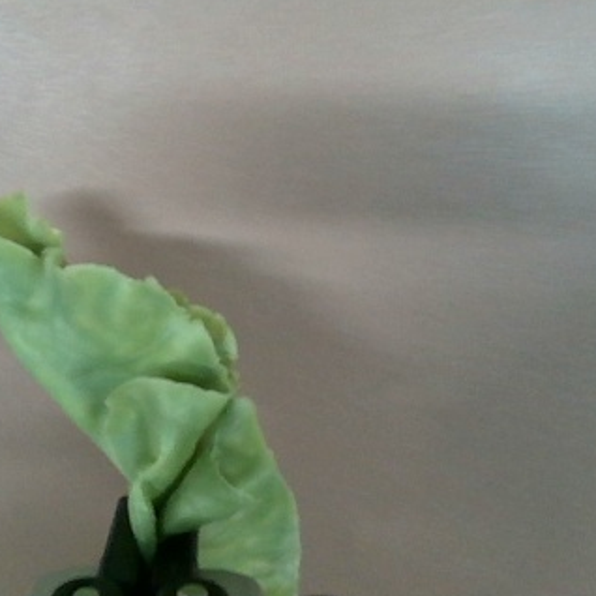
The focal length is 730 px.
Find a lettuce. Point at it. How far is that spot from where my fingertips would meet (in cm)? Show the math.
Where the fingertips would meet: at (157, 562), depth: about 16.4 cm
Lettuce: at (135, 362), depth: about 14.0 cm
Ahead = object depth - fingertip depth = 14.0 - 16.4 = -2.4 cm
Right of the fingertips: about -0.3 cm
Down from the fingertips: about -4.8 cm
Total distance = sqrt(ahead^2 + right^2 + down^2) = sqrt((-2.4)^2 + (-0.3)^2 + (-4.8)^2) = 5.4 cm
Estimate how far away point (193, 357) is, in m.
0.140
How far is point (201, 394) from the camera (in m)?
0.136
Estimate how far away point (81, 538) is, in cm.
21.7
